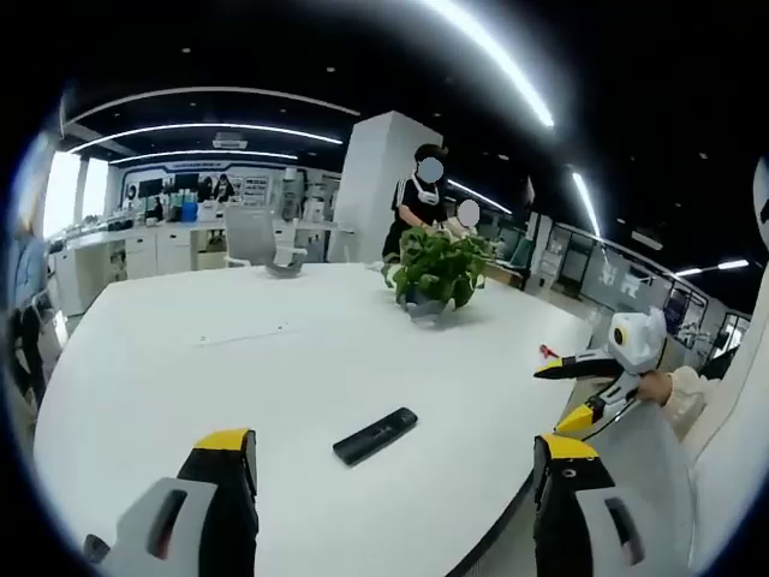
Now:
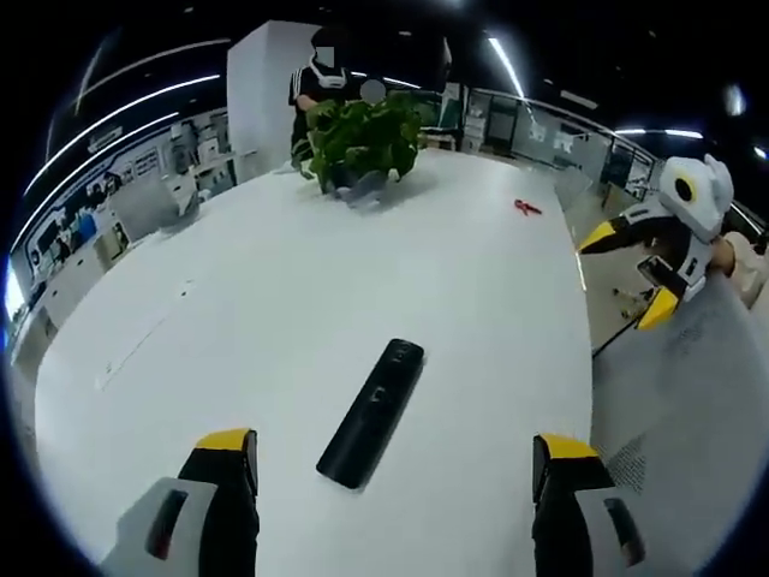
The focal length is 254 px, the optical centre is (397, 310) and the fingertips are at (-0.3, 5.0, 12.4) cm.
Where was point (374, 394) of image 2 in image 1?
[382, 428]
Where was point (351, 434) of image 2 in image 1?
[360, 440]
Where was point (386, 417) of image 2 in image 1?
[378, 442]
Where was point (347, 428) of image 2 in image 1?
[359, 436]
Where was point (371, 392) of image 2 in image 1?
[380, 426]
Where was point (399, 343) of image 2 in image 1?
[406, 410]
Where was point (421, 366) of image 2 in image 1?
[412, 426]
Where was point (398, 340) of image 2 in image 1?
[406, 409]
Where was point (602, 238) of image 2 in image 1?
[550, 368]
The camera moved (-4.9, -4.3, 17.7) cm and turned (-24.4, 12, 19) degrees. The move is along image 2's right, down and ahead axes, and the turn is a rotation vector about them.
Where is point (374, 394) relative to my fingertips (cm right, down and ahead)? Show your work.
Same point in image 1: (382, 428)
Lens distortion: too large to triangulate
Estimated depth ≈ 20.9 cm
Right of the camera ≈ -2.0 cm
Down from the camera ≈ 7.2 cm
Offset = (right, down, depth) − fingertips = (-2.0, 7.2, 20.9) − (-0.3, 5.0, 12.4) = (-1.7, 2.2, 8.5) cm
If I closed now, would that point be between the fingertips? no
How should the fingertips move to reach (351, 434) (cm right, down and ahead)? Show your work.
Same point in image 1: (360, 440)
Lens distortion: too large to triangulate
Estimated depth ≈ 18.2 cm
Right of the camera ≈ -3.7 cm
Down from the camera ≈ 9.8 cm
Offset = (right, down, depth) − fingertips = (-3.7, 9.8, 18.2) − (-0.3, 5.0, 12.4) = (-3.4, 4.8, 5.8) cm
If I closed now, would that point be between the fingertips? no
